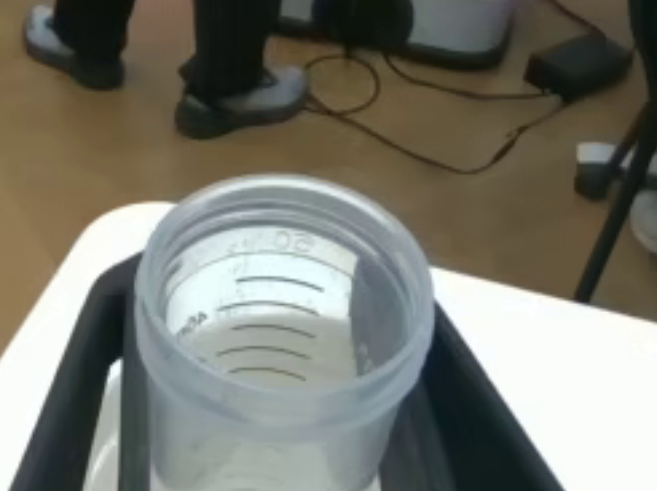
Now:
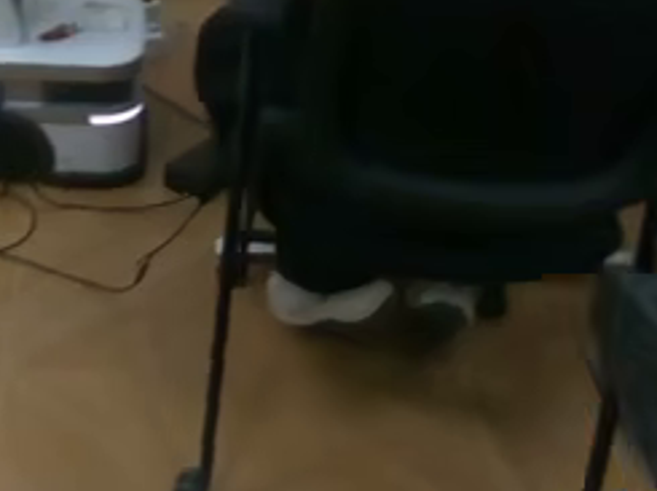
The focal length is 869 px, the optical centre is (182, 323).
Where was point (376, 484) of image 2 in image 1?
out of view
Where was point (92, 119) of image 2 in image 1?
out of view
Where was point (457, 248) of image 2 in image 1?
out of view
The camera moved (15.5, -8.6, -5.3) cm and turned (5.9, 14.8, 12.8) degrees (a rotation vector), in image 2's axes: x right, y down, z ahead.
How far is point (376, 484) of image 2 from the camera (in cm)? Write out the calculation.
Match in image 1: out of view, so can't triangulate
Estimated depth ≈ 131.5 cm
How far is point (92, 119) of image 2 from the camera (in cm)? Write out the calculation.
Match in image 1: out of view, so can't triangulate
Estimated depth ≈ 181.3 cm
